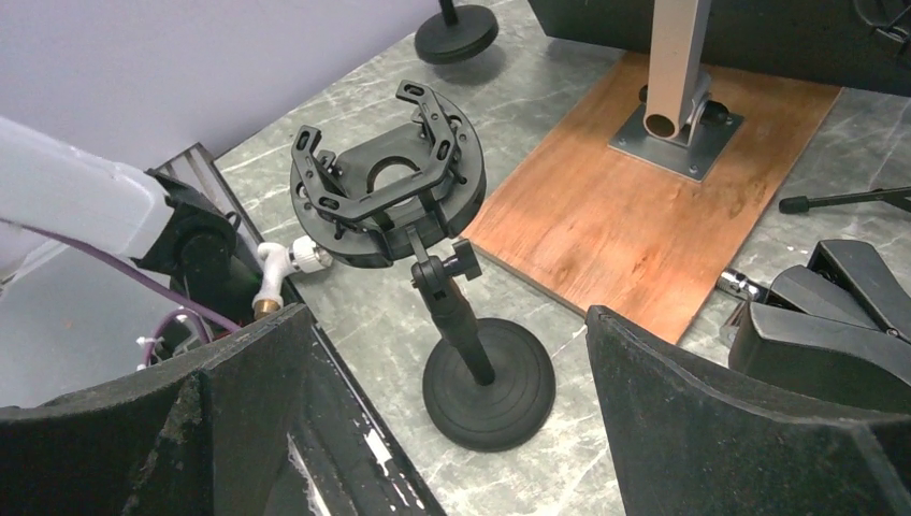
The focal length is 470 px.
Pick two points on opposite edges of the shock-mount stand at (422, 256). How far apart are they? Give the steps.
Actual span ≈ 24.8 cm
Edges: (370, 139), (509, 448)
Apparent span = √((509 − 370)² + (448 − 139)²) = 339 px
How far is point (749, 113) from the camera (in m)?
0.472
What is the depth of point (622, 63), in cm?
55.1
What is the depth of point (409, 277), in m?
0.465
